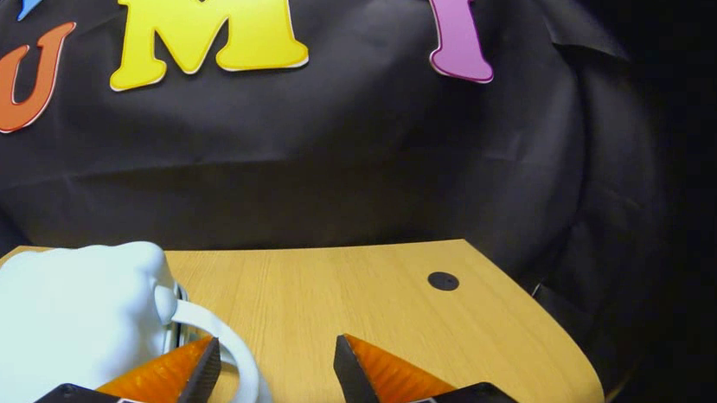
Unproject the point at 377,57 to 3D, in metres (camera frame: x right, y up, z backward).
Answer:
(0.047, 0.262, -0.390)

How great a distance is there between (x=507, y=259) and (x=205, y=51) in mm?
815

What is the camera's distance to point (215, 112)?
35.2 cm

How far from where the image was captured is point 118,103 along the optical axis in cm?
29.1

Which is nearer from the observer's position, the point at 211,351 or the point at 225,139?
the point at 211,351

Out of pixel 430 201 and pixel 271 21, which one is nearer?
pixel 271 21

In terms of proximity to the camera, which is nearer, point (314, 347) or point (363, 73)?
point (314, 347)

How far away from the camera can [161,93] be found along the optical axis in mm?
314

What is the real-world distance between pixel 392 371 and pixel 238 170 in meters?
0.382

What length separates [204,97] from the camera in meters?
0.339

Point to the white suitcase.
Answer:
(52, 335)

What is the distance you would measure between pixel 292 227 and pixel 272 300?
0.515 ft

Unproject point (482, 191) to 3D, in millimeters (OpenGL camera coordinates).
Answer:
(256, 28, -522)

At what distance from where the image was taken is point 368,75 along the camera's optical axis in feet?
1.299

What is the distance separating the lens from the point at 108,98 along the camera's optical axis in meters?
0.281

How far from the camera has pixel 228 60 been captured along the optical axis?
32.9 centimetres

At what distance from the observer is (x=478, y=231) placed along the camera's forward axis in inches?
22.10

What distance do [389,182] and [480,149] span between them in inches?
8.06
